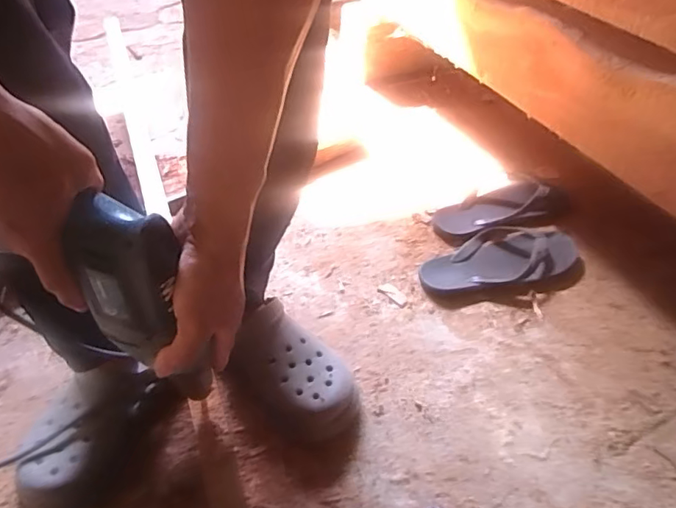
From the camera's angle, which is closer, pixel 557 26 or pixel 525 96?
pixel 557 26

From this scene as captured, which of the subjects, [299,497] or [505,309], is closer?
[299,497]

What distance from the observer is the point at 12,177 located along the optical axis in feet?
0.98

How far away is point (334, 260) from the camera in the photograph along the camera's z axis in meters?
0.87

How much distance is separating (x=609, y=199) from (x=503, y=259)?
10.86 inches

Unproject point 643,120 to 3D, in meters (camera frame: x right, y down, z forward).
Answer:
(0.389, -0.169, 0.728)

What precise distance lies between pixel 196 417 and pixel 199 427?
0.01 metres

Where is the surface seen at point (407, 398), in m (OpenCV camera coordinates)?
(0.087, 0.186, 0.676)

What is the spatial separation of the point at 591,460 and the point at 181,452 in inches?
18.94

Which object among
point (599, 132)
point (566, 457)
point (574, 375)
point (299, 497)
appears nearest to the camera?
point (299, 497)

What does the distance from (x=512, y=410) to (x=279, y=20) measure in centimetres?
53.4

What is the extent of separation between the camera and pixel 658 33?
69.1cm

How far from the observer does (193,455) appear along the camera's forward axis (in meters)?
0.61

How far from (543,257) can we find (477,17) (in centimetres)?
45.6

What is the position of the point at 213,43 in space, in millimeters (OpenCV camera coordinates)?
(-73, -121, 310)

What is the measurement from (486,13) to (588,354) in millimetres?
599

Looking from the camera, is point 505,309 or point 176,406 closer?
point 176,406

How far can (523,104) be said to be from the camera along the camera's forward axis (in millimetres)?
925

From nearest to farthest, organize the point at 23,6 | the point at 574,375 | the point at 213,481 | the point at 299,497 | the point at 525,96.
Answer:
the point at 23,6, the point at 213,481, the point at 299,497, the point at 574,375, the point at 525,96

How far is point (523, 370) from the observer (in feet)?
2.36

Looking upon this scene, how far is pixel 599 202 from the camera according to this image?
3.260 ft

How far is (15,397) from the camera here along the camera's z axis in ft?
2.13

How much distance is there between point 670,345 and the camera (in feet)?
2.45
